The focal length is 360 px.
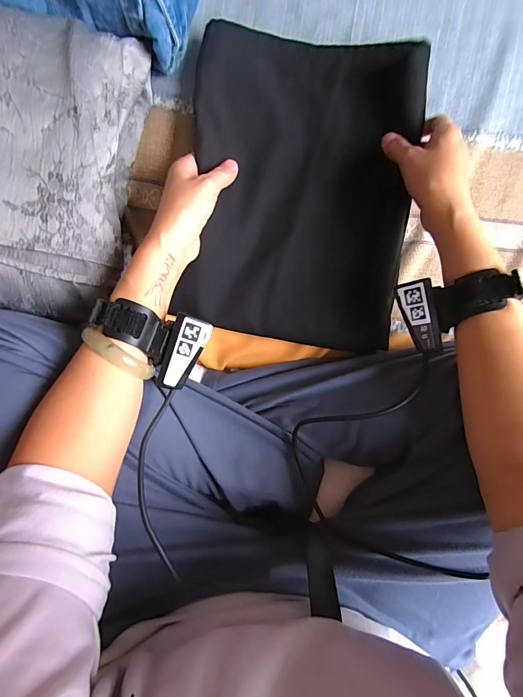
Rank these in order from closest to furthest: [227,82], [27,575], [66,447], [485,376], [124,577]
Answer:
[27,575], [66,447], [485,376], [124,577], [227,82]

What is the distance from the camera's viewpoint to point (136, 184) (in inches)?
16.14

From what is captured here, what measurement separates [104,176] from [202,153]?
100 mm

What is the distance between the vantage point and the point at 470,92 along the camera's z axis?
415mm

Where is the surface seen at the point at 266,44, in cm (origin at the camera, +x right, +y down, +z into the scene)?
(0.5, -31.9, 38.1)

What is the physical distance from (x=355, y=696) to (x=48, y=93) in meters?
0.504

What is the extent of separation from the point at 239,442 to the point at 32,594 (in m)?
0.228

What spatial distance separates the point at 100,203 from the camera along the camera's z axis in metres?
0.334

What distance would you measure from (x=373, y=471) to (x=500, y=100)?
453mm

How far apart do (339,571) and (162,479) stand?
0.648ft

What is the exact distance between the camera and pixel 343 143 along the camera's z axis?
1.274 ft

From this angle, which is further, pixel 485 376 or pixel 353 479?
pixel 353 479

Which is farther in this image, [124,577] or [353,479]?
[353,479]

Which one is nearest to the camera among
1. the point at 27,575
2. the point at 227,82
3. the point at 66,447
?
the point at 27,575

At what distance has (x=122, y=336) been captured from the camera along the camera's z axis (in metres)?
0.300

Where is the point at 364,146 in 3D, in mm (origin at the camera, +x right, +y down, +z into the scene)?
(110, -216, 387)

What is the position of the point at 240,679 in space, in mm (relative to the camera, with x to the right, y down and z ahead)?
(-13, 208, 228)

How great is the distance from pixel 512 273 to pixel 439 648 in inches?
14.12

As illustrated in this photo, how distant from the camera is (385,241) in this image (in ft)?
1.293

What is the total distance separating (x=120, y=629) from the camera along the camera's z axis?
33.2cm

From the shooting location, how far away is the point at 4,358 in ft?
0.954

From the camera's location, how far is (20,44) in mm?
311

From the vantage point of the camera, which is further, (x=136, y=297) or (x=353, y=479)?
(x=353, y=479)
